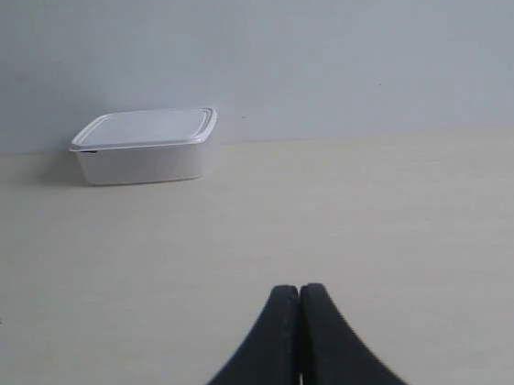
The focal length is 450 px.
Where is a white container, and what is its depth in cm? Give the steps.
Pixel: (147, 146)
Edge pixels: (71, 151), (207, 143)
Span in pixels = √((207 − 71)² + (151 − 143)²) = 136 px
Actual span ≈ 18.0 cm
Depth = focal length × actual span / span in pixels = 450 × 18.0 / 136 = 59.6 cm
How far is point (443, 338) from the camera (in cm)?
35.3
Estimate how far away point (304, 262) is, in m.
0.447
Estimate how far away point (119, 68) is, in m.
0.675
